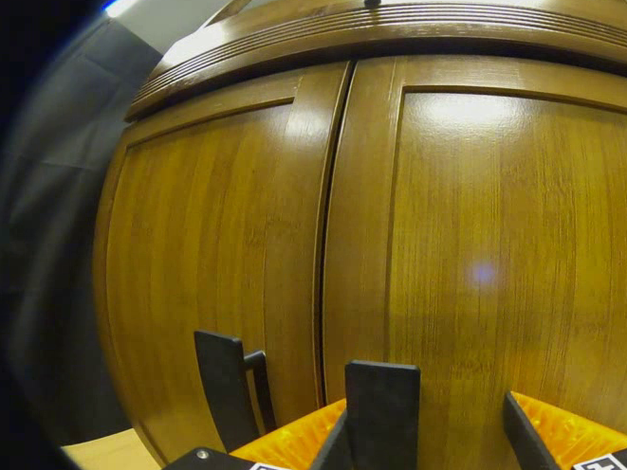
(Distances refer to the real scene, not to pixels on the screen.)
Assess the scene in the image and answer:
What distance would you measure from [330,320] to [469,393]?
0.281ft

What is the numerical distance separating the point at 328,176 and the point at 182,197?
0.127 meters

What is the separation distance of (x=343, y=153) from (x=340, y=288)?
0.085 metres

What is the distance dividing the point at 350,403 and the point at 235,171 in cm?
17.3

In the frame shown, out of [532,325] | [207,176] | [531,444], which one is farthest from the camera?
[207,176]

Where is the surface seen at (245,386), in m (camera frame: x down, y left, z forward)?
(0.085, 0.042, 0.139)

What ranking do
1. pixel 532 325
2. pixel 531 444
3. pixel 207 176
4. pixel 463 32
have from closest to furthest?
pixel 531 444 < pixel 532 325 < pixel 463 32 < pixel 207 176

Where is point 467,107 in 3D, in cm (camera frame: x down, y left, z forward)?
(-8.4, -7.8, 14.1)

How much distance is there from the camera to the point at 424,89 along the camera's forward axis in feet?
0.503

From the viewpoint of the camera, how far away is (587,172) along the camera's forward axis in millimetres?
105

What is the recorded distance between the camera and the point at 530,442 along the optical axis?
66 millimetres

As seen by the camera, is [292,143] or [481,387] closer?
[481,387]

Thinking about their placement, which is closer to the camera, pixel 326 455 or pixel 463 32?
pixel 326 455

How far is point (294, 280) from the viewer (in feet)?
0.562

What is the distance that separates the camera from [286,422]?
165mm

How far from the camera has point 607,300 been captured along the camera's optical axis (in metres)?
0.092

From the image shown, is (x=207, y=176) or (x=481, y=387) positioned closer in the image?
(x=481, y=387)

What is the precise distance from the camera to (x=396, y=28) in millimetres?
165

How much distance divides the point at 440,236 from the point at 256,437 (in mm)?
161

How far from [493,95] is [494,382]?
0.593 ft

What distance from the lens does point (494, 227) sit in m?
0.126

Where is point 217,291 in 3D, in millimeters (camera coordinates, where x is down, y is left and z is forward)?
(40, 67, 198)

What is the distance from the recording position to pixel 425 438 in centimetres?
12.5
